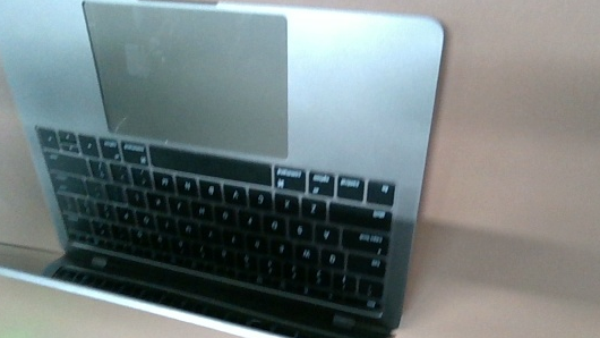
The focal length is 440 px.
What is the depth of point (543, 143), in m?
0.236
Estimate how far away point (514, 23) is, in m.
0.214
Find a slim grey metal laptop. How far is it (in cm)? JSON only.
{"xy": [229, 151], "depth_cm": 28.6}
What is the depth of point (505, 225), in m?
0.264
